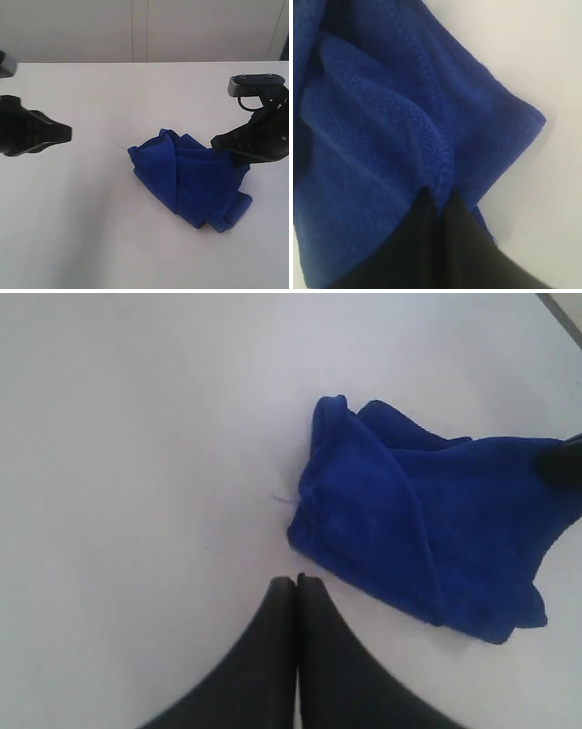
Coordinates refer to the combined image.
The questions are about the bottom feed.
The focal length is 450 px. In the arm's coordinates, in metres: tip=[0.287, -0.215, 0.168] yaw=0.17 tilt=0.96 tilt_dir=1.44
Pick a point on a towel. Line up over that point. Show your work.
Towel: at (427, 528)
Where the gripper would land: (179, 688)
Error right in the image ≈ 0.161 m
Error up in the image ≈ 0.111 m
Image right, in the arm's axes = (cos(yaw), sin(yaw)) = (cos(0.17), sin(0.17)) = (0.986, 0.169)
Image up, in the arm's axes = (-sin(yaw), cos(yaw)) = (-0.169, 0.986)
Move = error right * image right + error up * image up = 0.161 * (0.986, 0.169) + 0.111 * (-0.169, 0.986) = (0.140, 0.137) m
New position = tip + move = (0.287, -0.215) + (0.140, 0.137) = (0.427, -0.078) m
Length of the move = sqrt(0.140^2 + 0.137^2) = 0.196 m
Lined up before the move (within 0.02 m)? 0.196 >= 0.02, so no
